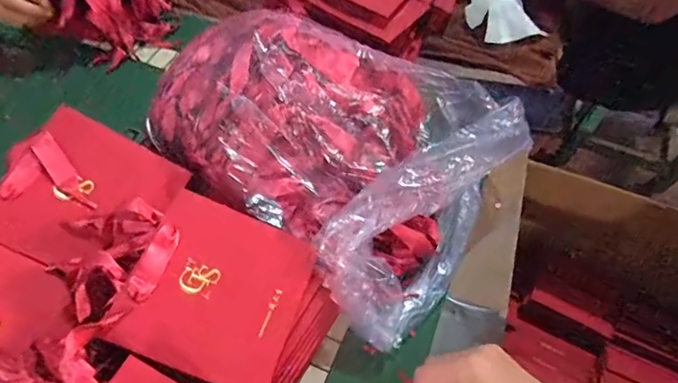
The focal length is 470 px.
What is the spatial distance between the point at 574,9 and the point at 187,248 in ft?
2.519

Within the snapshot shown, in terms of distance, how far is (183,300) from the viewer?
38.3 centimetres

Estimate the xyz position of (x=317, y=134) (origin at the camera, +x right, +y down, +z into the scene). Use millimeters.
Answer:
(-22, -58, 479)

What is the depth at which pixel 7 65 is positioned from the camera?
703 mm

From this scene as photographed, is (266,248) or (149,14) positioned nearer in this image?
(266,248)

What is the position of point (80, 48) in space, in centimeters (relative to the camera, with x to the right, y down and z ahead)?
(-39.6, -21.8, 71.4)

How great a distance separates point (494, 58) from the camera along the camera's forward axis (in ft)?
2.237

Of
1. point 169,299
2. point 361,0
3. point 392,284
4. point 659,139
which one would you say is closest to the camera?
point 169,299

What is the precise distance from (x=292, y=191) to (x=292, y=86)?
0.109 meters

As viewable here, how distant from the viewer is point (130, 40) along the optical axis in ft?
2.257

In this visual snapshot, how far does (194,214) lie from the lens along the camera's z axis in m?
0.412

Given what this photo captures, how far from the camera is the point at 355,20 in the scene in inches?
23.09

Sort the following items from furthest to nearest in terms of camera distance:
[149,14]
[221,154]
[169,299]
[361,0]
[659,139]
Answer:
[659,139]
[149,14]
[361,0]
[221,154]
[169,299]

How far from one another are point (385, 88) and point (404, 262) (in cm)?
19.8

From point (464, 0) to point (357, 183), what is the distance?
0.461 m

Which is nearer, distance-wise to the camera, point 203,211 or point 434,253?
point 203,211

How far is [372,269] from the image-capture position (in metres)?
0.423

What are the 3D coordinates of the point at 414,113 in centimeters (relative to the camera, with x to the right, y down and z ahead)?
(8.9, -9.2, 55.3)

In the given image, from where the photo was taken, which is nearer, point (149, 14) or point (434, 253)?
point (434, 253)

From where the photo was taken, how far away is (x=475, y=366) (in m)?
0.360

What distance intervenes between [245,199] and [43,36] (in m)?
0.503

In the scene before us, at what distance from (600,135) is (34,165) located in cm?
111.2

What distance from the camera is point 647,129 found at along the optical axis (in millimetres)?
1029
